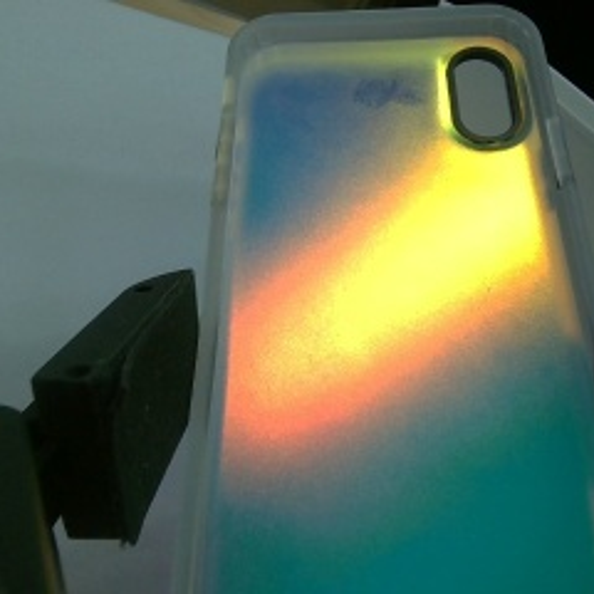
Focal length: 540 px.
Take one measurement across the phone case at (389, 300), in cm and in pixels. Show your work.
True span ≈ 6.3 cm
Edges: (209, 300), (590, 300)
Apparent span = 590 - 209 = 381 px
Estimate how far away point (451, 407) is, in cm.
8.2
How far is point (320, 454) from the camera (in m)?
0.079
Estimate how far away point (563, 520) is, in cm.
7.5
